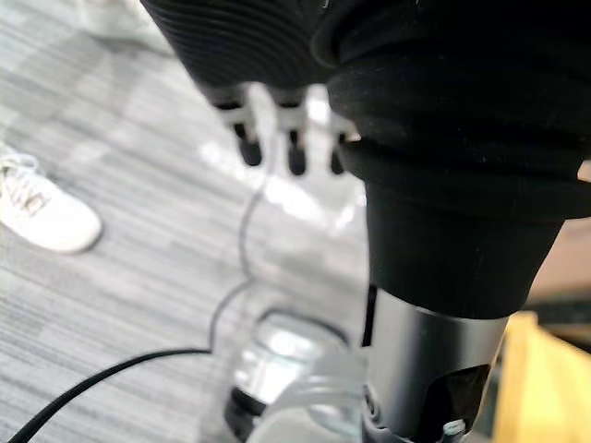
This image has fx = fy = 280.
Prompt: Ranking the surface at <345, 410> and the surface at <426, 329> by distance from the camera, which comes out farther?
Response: Probably the surface at <345, 410>.

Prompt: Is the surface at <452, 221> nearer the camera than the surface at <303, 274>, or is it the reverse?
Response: The surface at <452, 221>, by the look of it.

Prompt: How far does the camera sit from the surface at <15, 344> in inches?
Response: About 17.0 inches from the camera.

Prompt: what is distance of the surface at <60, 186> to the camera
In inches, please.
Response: Around 20.4 inches.

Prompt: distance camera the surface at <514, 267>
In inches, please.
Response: 3.8 inches.

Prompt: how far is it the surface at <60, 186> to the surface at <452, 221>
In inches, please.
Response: 26.2 inches

